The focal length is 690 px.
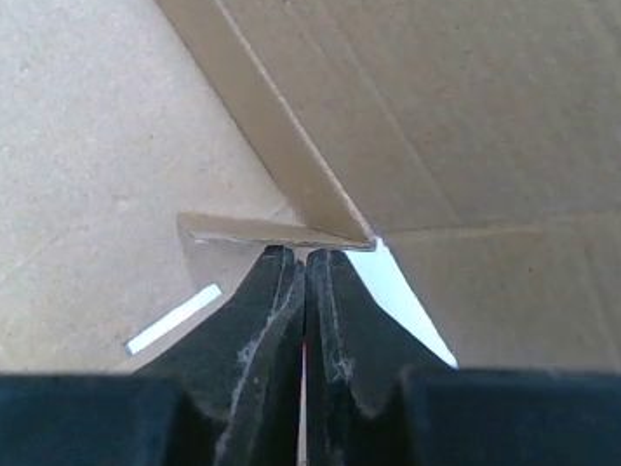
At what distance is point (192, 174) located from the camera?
17.9 cm

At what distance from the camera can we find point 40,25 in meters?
0.168

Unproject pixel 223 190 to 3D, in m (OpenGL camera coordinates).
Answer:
(-0.023, 0.011, -0.181)

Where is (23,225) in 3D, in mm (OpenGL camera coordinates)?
(-74, 2, -176)

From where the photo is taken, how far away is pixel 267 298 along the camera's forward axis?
11.0cm

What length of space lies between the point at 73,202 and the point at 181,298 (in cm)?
3.7

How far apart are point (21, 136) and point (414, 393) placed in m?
0.160

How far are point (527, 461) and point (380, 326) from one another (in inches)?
2.58

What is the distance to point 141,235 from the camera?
0.180 m

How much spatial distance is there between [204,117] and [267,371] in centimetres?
11.0

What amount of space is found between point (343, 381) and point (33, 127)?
5.01 inches

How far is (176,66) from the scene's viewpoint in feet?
0.577

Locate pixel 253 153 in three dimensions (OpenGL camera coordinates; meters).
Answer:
(-0.015, 0.021, -0.183)

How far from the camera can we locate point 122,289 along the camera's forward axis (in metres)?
0.182

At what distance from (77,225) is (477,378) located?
0.521 ft

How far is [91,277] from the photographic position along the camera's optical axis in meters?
0.180

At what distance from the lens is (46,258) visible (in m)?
0.178

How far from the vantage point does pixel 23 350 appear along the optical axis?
180 millimetres
